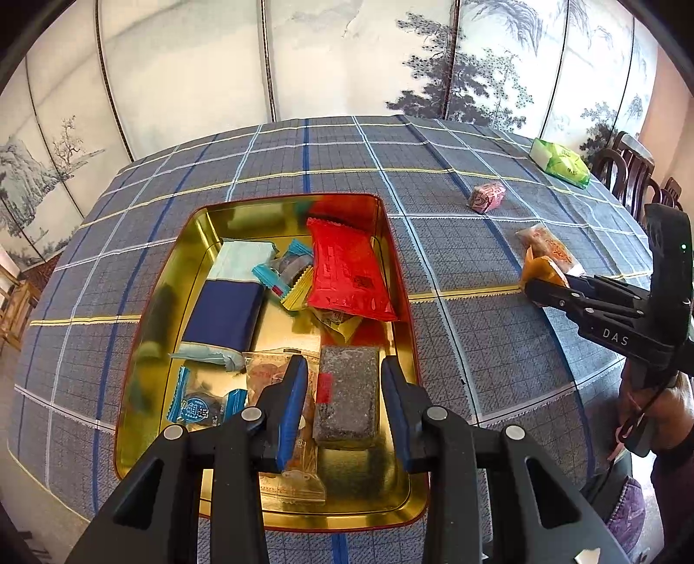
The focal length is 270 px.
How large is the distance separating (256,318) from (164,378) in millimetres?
91

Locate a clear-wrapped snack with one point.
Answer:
(286, 473)

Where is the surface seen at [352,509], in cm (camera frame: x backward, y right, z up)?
(-12.4, 0.4, -13.0)

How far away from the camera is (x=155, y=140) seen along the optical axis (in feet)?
1.826

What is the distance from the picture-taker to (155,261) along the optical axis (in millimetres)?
244

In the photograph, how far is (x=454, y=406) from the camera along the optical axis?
0.536ft

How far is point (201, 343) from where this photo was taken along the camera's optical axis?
17.0 cm

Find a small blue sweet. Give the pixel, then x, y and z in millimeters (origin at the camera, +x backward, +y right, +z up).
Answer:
[204, 408], at (-138, -87, -70)

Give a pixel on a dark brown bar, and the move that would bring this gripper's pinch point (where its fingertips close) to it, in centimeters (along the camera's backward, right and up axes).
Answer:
(347, 395), offset (-1.3, 0.1, -2.2)

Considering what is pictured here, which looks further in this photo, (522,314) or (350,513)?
(522,314)

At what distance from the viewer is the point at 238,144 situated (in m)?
0.425

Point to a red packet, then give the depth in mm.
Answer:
[347, 268], 192 mm

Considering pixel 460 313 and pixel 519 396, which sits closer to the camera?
pixel 519 396

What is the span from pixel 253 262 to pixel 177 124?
70.4 cm

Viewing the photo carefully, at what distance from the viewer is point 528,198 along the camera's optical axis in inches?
12.87

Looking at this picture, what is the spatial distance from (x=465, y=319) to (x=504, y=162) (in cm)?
39.5

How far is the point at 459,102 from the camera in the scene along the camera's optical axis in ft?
1.952

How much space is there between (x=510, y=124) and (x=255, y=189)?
0.903m

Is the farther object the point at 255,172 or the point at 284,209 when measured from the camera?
the point at 255,172

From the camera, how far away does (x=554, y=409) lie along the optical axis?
6.00 inches

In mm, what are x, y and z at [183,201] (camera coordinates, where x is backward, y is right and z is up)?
(-313, -230, 134)
